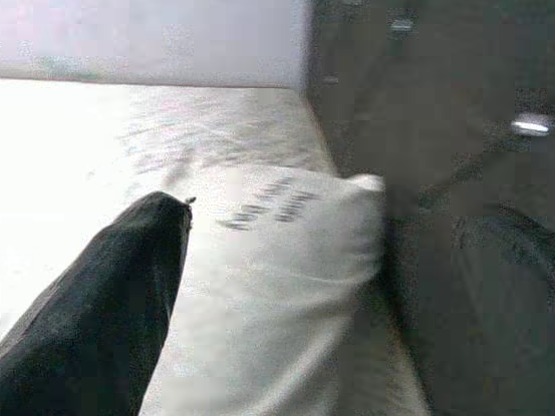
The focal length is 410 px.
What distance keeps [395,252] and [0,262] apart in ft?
1.95

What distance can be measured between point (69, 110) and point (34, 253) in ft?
2.02

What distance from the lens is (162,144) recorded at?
0.99 m

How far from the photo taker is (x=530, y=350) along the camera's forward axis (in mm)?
74

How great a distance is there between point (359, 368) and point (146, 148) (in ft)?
2.34

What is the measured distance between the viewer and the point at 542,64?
286 mm

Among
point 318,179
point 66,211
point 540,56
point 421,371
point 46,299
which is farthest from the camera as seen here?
point 66,211

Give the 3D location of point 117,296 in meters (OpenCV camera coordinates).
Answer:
(-0.025, 0.014, 0.066)

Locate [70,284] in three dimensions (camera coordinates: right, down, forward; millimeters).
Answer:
(-32, 12, 64)

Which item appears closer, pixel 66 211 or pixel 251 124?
pixel 66 211

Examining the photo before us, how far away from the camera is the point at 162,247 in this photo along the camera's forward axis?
82mm

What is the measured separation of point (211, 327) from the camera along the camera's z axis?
0.36m

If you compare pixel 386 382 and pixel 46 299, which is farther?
pixel 386 382

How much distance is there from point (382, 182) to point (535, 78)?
1.054 ft

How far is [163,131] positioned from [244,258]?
2.389ft

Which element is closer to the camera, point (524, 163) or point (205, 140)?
point (524, 163)

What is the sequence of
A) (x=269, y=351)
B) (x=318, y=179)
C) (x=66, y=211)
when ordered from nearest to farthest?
1. (x=269, y=351)
2. (x=318, y=179)
3. (x=66, y=211)

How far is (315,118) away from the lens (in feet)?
3.67

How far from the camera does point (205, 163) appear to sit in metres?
0.93

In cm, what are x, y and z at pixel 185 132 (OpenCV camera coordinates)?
(-23.8, -19.6, 105.7)

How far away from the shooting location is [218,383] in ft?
1.06

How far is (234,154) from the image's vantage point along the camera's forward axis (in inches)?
38.21

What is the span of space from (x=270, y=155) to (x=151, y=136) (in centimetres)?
30.9
